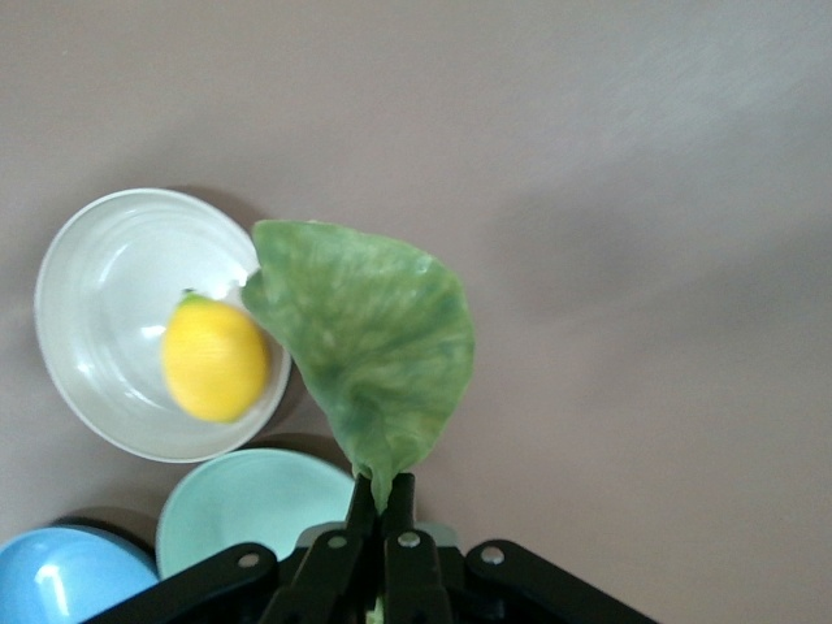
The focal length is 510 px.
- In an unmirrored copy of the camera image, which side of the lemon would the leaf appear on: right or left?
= right
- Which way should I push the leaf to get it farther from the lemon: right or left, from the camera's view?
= right
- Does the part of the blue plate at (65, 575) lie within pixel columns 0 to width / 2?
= yes
